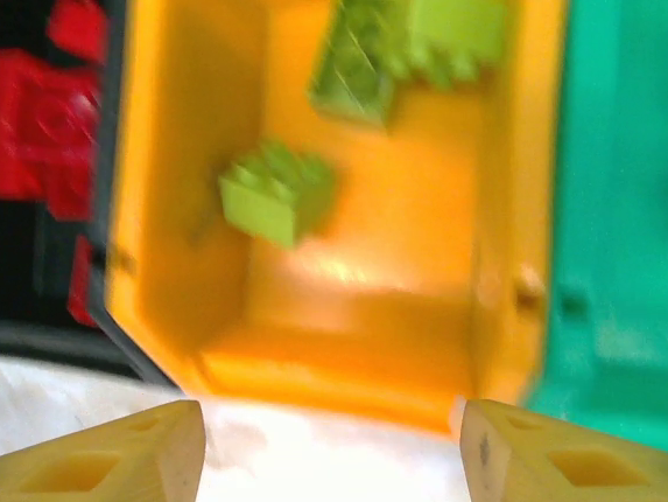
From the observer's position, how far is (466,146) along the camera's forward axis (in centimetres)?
18.7

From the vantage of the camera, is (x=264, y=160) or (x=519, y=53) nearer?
(x=519, y=53)

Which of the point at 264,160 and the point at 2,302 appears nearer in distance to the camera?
the point at 264,160

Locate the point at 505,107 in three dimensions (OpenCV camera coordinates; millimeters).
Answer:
(48, -40, 129)

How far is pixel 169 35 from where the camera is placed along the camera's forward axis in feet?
0.462

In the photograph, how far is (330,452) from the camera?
0.205 meters

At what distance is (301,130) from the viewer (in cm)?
20.3

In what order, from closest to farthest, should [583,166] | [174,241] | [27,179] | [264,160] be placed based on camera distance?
[583,166], [174,241], [264,160], [27,179]

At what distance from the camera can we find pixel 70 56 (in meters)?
0.222

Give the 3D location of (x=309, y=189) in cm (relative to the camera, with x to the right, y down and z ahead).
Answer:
(-0.9, -2.3, 17.3)

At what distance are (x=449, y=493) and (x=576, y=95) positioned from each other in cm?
16.4

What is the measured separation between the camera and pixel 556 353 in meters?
0.109

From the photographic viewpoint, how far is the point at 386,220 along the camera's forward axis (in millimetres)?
195

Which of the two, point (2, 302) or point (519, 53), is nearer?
point (519, 53)

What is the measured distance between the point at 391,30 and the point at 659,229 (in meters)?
0.125

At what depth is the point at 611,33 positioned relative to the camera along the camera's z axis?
0.105 metres

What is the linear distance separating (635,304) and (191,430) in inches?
6.58

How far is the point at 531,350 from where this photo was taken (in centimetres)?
11.1

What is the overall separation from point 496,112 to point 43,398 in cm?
26.0

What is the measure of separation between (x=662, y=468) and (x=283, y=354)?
12.8cm

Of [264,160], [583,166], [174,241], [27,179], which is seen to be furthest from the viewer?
[27,179]

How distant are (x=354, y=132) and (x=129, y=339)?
0.396 ft

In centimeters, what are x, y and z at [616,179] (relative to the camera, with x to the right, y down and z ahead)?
(10.8, -2.7, 17.5)
